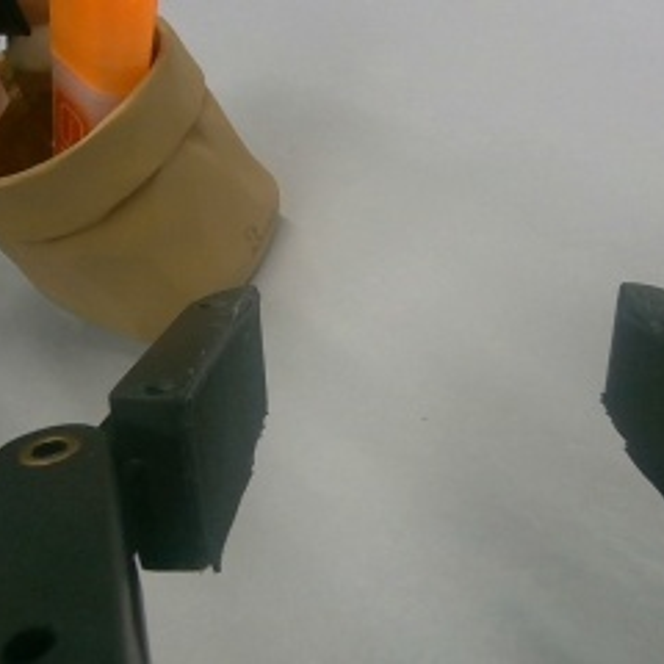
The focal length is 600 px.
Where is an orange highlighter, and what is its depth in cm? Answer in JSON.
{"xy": [100, 29], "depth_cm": 14.0}
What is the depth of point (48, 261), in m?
0.16
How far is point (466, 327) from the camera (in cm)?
18.4
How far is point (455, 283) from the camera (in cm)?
19.4
